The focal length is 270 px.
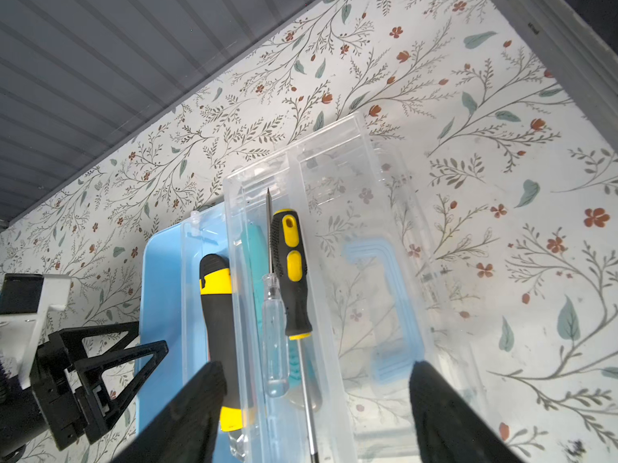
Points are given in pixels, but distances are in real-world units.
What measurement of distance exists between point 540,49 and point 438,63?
0.325 feet

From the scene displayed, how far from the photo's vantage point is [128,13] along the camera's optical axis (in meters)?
0.411

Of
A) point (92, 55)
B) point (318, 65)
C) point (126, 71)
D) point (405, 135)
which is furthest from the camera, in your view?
point (126, 71)

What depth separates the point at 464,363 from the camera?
23.6 cm

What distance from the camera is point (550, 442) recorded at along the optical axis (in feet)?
0.664

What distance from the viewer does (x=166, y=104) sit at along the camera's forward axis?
22.08 inches

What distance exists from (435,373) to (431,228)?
213mm

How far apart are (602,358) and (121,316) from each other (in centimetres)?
57.6

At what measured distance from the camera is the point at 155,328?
0.321 metres

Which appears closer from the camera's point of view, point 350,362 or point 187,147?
point 350,362

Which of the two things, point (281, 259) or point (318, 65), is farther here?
point (318, 65)

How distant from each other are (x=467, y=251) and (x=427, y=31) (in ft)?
0.853

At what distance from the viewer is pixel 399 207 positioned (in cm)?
29.2

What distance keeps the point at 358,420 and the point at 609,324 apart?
21.9 cm

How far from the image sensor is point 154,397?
0.978 feet

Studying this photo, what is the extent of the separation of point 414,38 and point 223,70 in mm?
327

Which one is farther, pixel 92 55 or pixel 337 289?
pixel 92 55

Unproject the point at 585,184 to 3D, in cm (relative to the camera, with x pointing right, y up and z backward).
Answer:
(24.1, 3.9, -22.5)

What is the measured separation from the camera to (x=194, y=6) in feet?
1.386

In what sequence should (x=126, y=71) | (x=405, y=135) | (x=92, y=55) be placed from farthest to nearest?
(x=126, y=71) > (x=92, y=55) > (x=405, y=135)

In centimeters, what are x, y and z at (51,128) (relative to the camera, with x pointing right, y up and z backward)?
(-51.3, 19.3, -55.0)

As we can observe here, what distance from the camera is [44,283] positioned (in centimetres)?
26.3

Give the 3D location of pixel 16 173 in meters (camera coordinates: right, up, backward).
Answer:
(-0.656, 0.123, -0.625)
